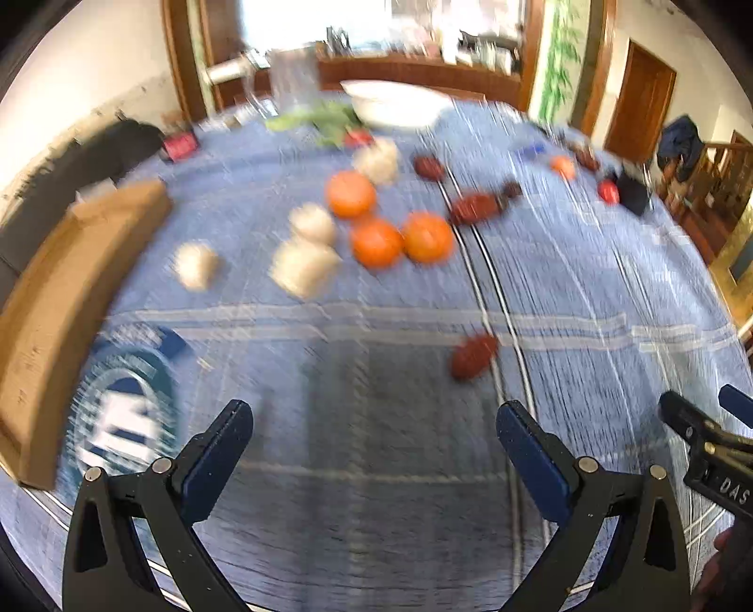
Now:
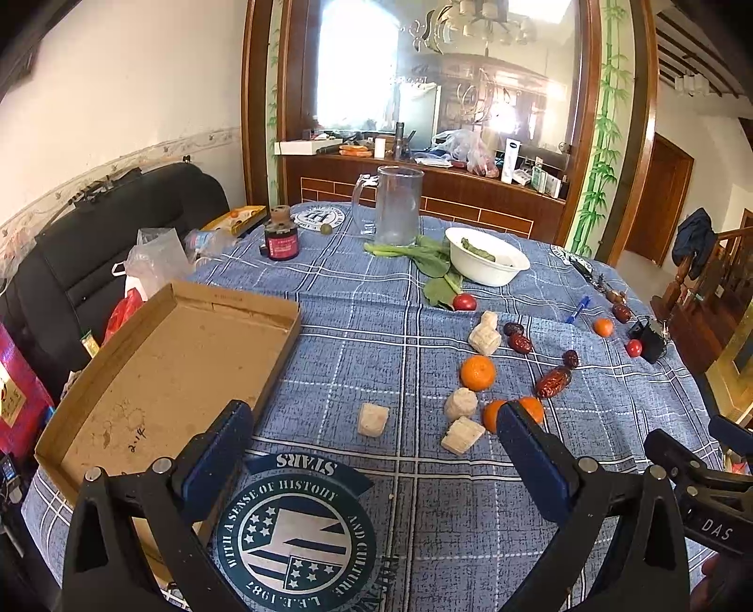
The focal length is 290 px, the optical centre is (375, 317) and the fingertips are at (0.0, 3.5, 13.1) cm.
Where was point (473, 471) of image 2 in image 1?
[323, 319]
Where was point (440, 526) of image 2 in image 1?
[258, 407]
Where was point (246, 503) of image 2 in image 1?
[83, 389]
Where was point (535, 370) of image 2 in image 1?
[453, 198]
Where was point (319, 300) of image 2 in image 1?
[195, 177]
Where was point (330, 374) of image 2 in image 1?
[182, 237]
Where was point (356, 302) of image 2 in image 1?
[232, 168]
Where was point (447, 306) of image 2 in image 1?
[336, 148]
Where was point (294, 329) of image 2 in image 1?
[157, 204]
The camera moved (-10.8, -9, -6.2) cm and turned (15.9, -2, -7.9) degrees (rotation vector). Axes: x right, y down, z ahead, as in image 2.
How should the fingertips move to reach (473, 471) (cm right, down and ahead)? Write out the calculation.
Match in image 1: (323, 319)
Lens distortion: too large to triangulate
Depth ≈ 21.0 cm
Right of the camera ≈ 8.3 cm
Down from the camera ≈ 13.1 cm
Offset = (right, down, depth) - fingertips = (8.3, 13.1, 21.0) - (0.0, 3.5, 13.1) = (8.3, 9.6, 7.9) cm
Between the fingers? no
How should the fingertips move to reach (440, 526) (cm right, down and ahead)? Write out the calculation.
Match in image 1: (258, 407)
Lens distortion: too large to triangulate
Depth ≈ 17.3 cm
Right of the camera ≈ 4.9 cm
Down from the camera ≈ 15.8 cm
Offset = (right, down, depth) - fingertips = (4.9, 15.8, 17.3) - (0.0, 3.5, 13.1) = (4.9, 12.3, 4.2) cm
Between the fingers? no
